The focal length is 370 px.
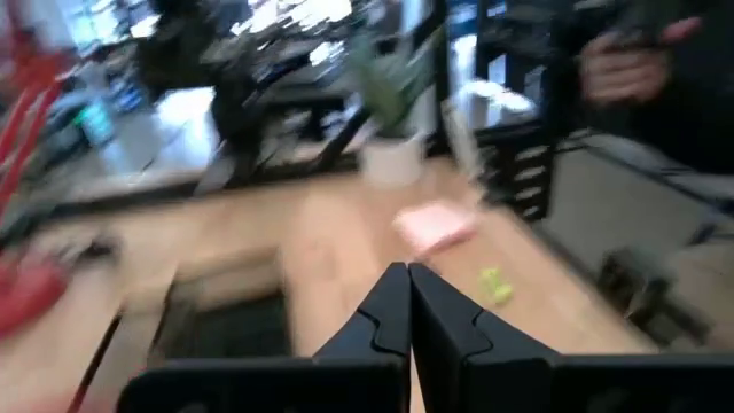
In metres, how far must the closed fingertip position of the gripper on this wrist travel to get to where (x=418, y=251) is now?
0.33

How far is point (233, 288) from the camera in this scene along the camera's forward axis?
41.9 cm

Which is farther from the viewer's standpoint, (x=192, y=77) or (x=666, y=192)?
(x=666, y=192)

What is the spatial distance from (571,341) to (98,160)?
13.752 feet

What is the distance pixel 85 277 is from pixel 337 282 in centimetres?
33.3

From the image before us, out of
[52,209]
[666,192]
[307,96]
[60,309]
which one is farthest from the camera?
[666,192]

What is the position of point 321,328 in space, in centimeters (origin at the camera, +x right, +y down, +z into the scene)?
(-4.6, 11.2, 35.3)

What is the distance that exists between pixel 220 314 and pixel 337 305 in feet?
0.40

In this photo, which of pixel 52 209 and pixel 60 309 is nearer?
pixel 60 309

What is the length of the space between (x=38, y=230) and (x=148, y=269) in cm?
29.4

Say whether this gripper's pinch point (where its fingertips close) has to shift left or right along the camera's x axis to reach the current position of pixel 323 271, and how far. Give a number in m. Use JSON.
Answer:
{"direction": "left", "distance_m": 0.063}

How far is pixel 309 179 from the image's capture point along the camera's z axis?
0.67m

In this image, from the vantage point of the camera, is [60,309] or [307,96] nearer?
[60,309]

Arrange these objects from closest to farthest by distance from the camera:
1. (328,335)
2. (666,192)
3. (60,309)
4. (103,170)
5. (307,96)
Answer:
(328,335)
(60,309)
(307,96)
(666,192)
(103,170)

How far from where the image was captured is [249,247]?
492 mm

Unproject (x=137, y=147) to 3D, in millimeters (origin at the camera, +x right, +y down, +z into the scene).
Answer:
(-2287, -619, 3615)

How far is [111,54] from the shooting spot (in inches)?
16.95

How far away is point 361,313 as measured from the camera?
0.07 meters

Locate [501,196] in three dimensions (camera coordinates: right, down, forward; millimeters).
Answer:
(190, -20, 537)

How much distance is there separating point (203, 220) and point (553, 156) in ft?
2.15

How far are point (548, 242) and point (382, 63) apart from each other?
331mm

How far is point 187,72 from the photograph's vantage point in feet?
1.37

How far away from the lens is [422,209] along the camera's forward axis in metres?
0.50

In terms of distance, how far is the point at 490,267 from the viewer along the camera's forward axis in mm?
403

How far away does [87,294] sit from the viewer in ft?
1.43

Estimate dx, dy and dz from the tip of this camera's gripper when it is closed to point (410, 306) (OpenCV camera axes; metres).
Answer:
(-0.002, 0.001, -0.033)

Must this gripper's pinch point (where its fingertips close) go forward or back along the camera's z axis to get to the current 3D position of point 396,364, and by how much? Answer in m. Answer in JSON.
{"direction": "back", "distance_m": 0.075}
